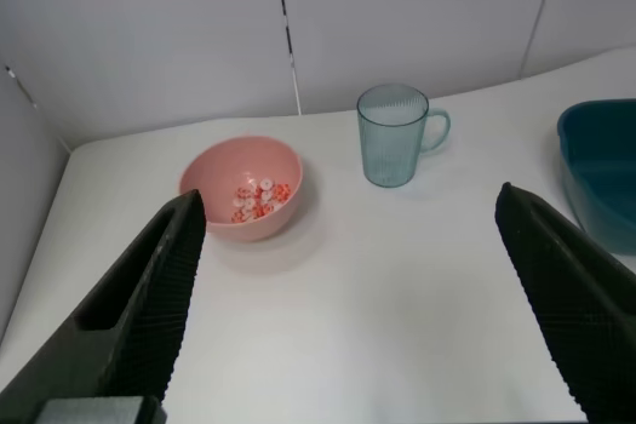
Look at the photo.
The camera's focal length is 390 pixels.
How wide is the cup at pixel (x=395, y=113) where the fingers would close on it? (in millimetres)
about 98 millimetres
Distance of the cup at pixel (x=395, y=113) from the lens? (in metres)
about 0.506 metres
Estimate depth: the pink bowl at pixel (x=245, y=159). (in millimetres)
about 520 millimetres
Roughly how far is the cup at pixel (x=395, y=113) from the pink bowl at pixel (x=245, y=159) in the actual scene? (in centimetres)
about 20.5 centimetres
